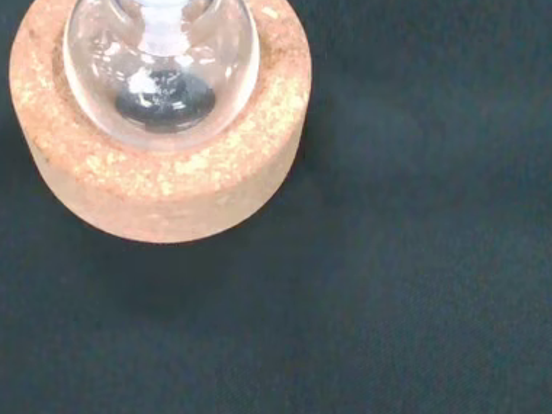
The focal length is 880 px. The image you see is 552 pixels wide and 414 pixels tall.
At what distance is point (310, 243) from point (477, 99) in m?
0.069

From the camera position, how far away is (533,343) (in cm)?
23.7

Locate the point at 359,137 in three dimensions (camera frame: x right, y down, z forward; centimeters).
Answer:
(2.4, -2.0, 25.7)

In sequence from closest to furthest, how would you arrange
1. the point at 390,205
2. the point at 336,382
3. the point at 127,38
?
the point at 127,38, the point at 336,382, the point at 390,205

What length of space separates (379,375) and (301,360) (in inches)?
0.80

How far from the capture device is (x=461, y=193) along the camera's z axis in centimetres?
25.2

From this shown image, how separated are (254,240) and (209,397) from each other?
44mm

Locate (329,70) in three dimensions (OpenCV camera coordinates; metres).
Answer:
(0.016, -0.041, 0.265)

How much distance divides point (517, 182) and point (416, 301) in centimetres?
4.8

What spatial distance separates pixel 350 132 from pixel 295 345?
65 millimetres

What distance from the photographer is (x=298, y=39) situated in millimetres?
235

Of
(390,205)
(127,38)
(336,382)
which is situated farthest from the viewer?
(390,205)

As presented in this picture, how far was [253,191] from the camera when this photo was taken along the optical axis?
22.9 cm

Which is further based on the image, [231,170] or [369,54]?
[369,54]

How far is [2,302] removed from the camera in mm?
228

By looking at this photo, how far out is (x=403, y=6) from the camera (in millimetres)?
277

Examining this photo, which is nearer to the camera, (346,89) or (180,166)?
(180,166)

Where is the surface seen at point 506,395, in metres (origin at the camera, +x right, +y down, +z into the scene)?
(0.058, 0.048, 0.231)

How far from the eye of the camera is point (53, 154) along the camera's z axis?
215 millimetres

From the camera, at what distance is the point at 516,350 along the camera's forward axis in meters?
0.236

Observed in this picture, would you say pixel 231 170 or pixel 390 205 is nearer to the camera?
pixel 231 170

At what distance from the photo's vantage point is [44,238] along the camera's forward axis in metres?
0.236
